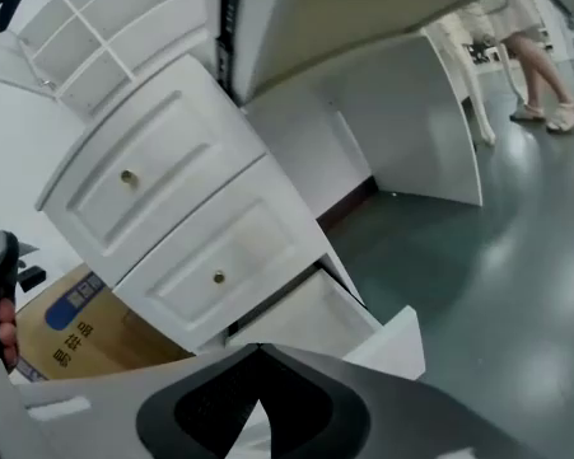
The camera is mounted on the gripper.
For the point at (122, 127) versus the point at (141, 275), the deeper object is the point at (141, 275).
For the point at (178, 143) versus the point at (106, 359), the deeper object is the point at (106, 359).
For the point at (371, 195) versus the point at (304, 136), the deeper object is the point at (371, 195).
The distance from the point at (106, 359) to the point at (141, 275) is 33 cm.
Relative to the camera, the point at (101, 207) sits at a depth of 25 cm.
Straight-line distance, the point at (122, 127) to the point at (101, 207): 14 cm.
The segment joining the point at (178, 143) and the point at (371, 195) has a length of 110 cm.
